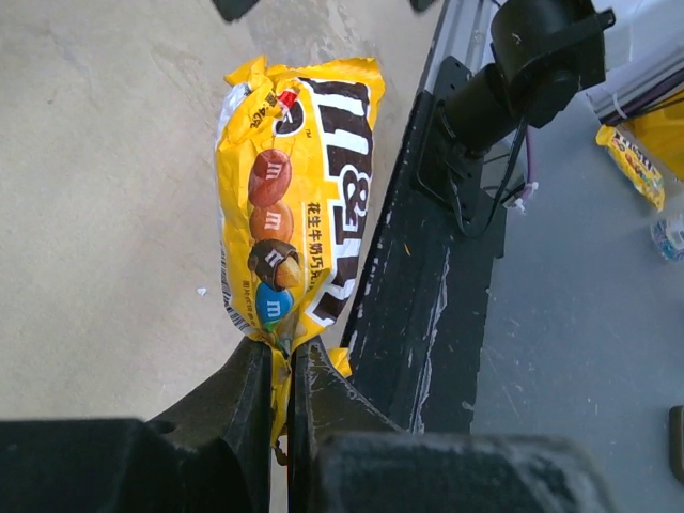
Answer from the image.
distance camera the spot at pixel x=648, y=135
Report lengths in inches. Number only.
28.6
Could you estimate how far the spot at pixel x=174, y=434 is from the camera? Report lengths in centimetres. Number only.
6.4
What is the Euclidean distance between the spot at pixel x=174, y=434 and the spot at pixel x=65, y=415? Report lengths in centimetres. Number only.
18.0
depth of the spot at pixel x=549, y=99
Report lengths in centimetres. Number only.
36.2
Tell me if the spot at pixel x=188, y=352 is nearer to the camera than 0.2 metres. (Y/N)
N
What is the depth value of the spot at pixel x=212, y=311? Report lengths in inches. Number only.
10.3
